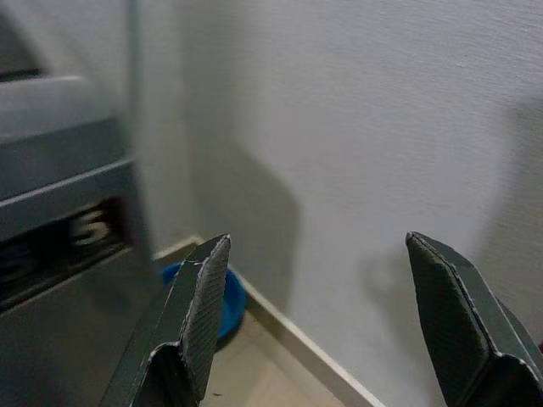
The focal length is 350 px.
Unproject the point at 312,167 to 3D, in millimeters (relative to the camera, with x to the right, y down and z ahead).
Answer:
(64, -59, 579)

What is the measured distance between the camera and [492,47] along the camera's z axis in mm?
334

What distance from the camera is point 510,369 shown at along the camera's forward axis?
0.214 feet

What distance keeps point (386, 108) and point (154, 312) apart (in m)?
0.425

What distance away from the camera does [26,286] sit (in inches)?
7.56

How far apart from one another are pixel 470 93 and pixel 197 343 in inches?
15.43

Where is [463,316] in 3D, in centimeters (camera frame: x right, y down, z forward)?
(4.2, 2.5, 7.6)

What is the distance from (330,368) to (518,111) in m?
0.614

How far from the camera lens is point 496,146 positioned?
363 millimetres

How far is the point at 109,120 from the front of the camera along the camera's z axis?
0.575 feet

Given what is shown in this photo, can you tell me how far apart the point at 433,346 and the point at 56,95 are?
0.598ft

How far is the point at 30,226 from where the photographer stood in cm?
17.2

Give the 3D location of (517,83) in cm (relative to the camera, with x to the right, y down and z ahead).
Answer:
(23.4, -11.5, 33.0)

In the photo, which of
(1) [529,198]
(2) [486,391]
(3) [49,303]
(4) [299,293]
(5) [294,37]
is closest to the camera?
(2) [486,391]

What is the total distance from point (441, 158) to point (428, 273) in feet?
1.177

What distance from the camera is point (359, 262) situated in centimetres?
57.2

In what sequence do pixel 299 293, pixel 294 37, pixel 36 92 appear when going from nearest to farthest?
pixel 36 92
pixel 294 37
pixel 299 293

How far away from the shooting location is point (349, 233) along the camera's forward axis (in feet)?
1.857

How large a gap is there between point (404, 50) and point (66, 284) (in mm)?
403

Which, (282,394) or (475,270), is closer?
(475,270)

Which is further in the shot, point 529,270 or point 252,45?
point 252,45

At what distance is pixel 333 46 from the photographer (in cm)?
46.6

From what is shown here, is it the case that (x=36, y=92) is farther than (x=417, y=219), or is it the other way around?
(x=417, y=219)
